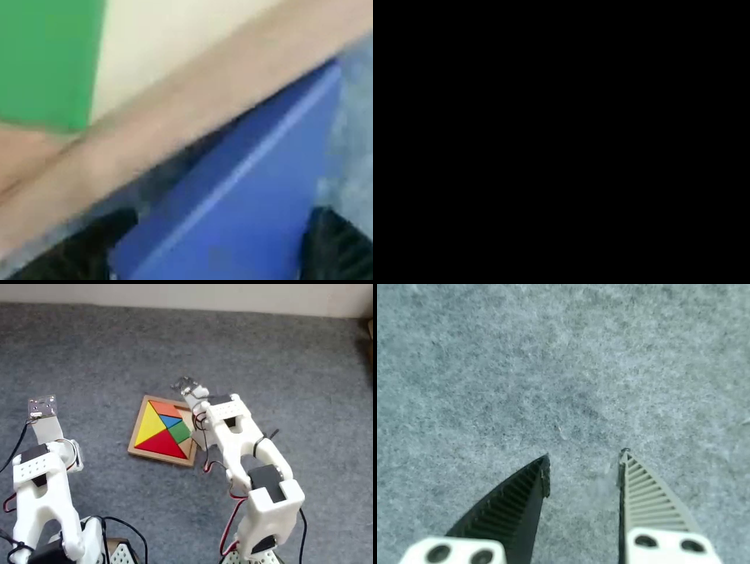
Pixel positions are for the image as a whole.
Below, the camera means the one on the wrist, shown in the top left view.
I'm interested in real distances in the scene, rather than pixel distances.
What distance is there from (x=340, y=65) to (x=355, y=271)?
0.032 m

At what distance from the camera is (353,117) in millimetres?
103

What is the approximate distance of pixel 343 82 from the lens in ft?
0.330

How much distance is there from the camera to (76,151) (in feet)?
0.318

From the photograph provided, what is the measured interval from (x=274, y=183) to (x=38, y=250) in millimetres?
43

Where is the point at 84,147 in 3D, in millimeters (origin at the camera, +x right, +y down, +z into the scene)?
(-15, 1, 97)

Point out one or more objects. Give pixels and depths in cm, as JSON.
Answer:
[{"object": "blue triangle", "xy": [238, 203], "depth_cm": 9.9}, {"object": "wooden tray", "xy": [286, 42], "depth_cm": 9.1}]

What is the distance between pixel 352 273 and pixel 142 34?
0.049m

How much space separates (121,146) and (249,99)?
0.020m

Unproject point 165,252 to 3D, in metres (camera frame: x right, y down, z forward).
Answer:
(-0.003, 0.017, 0.101)

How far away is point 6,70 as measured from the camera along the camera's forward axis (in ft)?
0.294

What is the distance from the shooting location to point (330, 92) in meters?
0.097

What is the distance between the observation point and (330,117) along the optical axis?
100 millimetres

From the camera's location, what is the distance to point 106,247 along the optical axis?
0.361 feet

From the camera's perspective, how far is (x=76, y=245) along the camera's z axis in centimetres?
10.9
